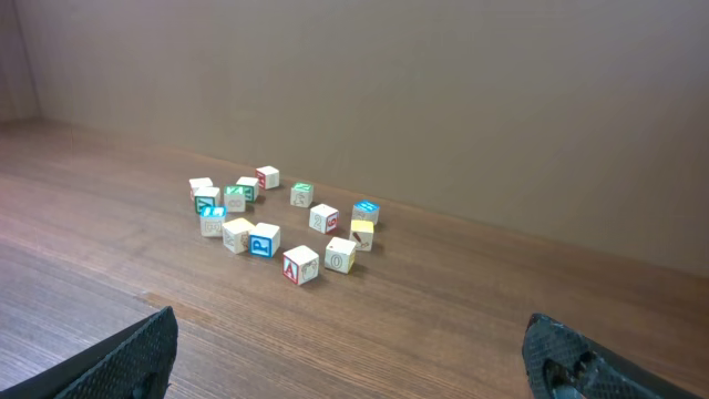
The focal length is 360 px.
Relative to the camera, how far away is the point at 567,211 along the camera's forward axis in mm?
557

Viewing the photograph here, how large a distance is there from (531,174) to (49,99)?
3.515 ft

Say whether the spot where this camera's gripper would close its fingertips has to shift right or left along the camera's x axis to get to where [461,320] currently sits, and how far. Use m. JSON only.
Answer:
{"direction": "right", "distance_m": 0.117}

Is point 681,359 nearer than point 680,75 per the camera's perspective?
Yes

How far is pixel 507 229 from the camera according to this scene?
0.589m

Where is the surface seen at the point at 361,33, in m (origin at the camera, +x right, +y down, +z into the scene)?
(0.017, -0.260, 0.566)

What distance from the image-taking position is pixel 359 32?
22.30 inches

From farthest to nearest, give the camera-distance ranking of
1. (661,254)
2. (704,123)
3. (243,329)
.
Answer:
(661,254), (704,123), (243,329)

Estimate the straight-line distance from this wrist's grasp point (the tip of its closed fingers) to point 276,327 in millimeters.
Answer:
273

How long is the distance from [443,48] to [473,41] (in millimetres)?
43

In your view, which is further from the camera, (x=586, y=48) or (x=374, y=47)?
(x=374, y=47)

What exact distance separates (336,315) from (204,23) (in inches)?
22.79

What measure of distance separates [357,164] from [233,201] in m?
0.228

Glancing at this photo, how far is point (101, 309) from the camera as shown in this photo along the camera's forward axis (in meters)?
0.338

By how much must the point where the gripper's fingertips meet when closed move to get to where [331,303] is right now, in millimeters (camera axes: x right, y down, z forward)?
(-20, 76, 287)

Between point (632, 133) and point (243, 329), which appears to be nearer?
point (243, 329)

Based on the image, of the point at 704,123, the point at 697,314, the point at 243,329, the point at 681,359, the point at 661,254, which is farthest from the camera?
the point at 661,254

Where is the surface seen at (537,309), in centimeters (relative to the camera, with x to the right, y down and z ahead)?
(21.4, 12.7, 40.8)

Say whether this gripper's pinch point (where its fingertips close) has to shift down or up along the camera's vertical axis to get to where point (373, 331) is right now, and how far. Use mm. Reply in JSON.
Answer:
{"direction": "down", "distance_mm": 96}

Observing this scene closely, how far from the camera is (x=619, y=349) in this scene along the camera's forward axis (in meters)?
0.365

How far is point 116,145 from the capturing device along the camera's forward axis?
29.42 inches

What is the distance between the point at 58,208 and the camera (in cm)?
49.3

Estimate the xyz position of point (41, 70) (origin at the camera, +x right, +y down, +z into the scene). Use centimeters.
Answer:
(-72.4, -29.9, 83.2)

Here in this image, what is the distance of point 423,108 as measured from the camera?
57.5 cm

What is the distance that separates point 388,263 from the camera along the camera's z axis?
0.462 m

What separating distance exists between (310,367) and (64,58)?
0.901m

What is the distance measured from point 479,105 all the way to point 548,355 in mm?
518
